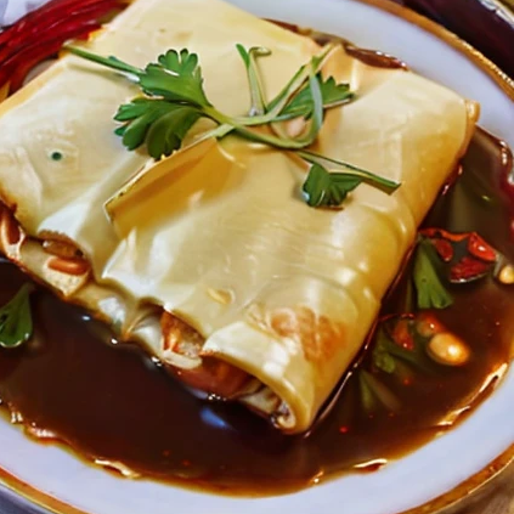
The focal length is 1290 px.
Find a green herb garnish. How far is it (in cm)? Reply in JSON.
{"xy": [192, 106], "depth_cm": 41.7}
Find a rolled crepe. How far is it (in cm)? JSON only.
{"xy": [209, 203], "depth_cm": 40.7}
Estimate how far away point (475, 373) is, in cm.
39.4
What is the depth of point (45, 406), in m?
0.386
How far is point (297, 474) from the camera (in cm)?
37.3
